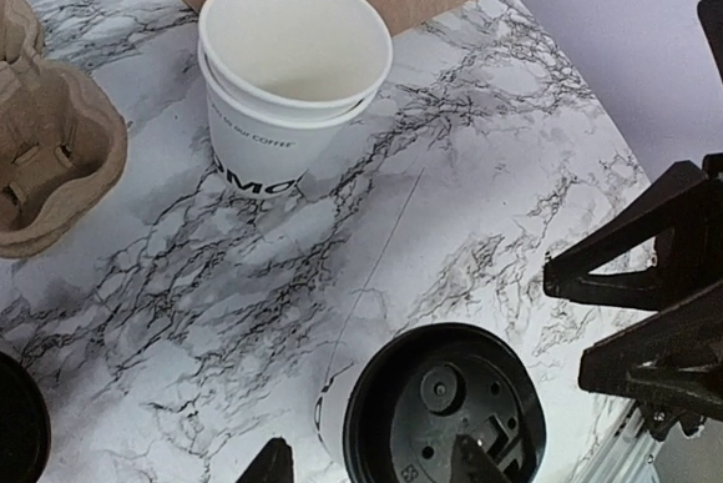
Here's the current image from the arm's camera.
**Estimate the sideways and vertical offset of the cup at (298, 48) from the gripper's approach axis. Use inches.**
It's 1.5 in to the left and 3.6 in up.

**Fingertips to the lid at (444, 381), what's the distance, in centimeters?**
roughly 6.1 cm

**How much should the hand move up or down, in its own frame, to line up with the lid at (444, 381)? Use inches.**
The gripper's vertical error to the lid at (444, 381), expressed in its own frame, is 0.9 in down.

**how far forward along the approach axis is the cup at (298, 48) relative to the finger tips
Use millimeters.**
Approximately 167 mm.

